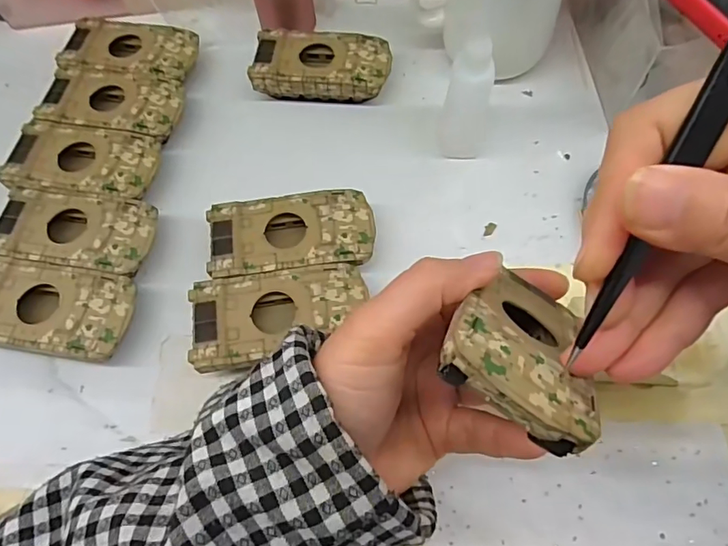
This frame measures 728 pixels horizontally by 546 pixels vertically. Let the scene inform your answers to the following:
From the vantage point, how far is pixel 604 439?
0.857 feet

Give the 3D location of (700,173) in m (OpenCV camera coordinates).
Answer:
(0.081, -0.024, 0.120)

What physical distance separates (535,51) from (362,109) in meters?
0.130

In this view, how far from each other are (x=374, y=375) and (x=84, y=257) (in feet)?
0.700

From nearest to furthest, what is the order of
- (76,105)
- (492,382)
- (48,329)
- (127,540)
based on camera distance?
(492,382) → (127,540) → (48,329) → (76,105)

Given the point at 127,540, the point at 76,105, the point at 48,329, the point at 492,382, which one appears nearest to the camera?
the point at 492,382

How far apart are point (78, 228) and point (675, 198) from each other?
1.018 feet

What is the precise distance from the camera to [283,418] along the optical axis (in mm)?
163

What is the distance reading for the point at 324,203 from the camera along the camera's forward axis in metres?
0.303

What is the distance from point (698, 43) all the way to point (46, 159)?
0.406 metres

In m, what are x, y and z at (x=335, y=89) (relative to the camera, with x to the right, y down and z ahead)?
(-0.020, -0.128, 0.349)

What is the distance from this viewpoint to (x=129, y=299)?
11.32 inches

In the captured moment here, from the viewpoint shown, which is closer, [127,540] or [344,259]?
[127,540]

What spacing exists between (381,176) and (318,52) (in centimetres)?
10.7

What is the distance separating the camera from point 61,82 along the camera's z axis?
0.353 meters

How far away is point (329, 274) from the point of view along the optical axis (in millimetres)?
284

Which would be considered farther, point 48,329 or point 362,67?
point 362,67

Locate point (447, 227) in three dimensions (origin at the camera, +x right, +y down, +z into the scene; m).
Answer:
(0.053, -0.029, 0.319)

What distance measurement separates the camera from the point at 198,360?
26.4 centimetres

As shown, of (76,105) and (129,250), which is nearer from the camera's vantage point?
(129,250)

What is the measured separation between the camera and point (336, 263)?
28.7 centimetres

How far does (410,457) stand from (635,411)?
0.142m

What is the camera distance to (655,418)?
265 mm
